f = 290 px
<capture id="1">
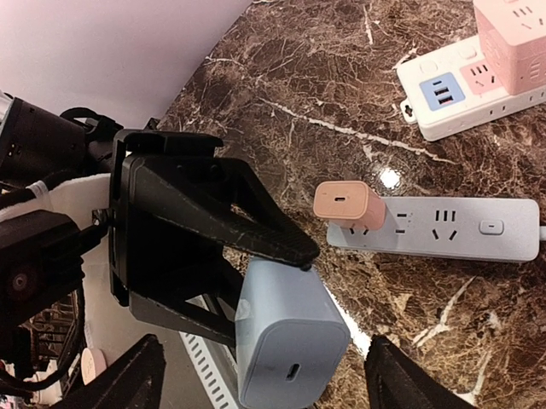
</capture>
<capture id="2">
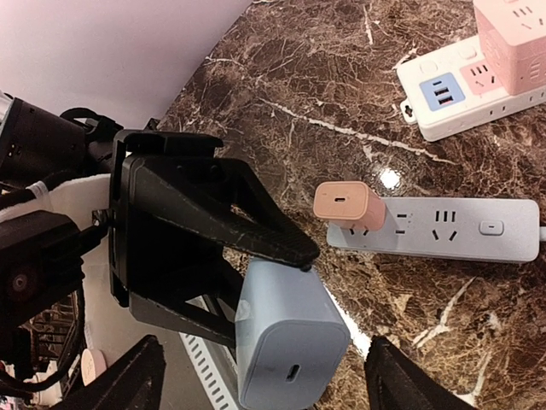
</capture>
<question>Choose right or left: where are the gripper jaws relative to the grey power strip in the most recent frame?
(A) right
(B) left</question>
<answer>B</answer>
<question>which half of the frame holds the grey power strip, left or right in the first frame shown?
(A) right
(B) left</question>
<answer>A</answer>
